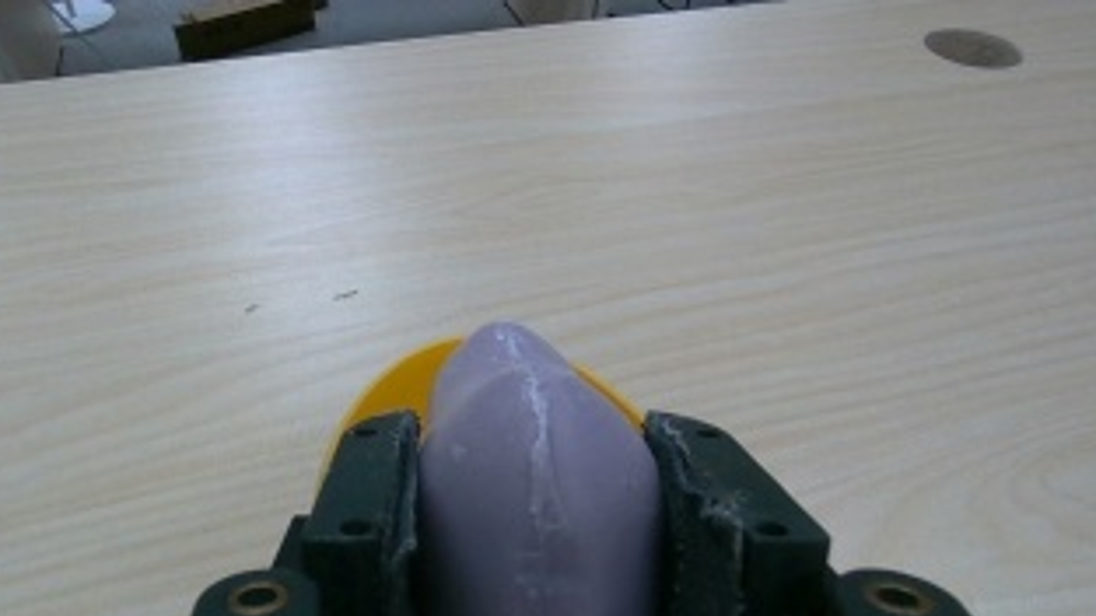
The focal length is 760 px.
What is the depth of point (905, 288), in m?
0.28
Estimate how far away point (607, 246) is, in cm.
29.5
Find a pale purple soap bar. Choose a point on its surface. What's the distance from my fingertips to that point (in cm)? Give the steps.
Where the fingertips would meet: pixel (534, 470), depth ≈ 11.4 cm
Pale purple soap bar: pixel (537, 488), depth ≈ 8.0 cm
Ahead = object depth - fingertip depth = 8.0 - 11.4 = -3.4 cm
Right of the fingertips ≈ -0.2 cm
Down from the fingertips ≈ 0.0 cm
Distance = √(ahead² + right² + down²) = √((-3.4)² + (-0.2)² + 0.0²) = 3.4 cm
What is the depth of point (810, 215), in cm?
31.3
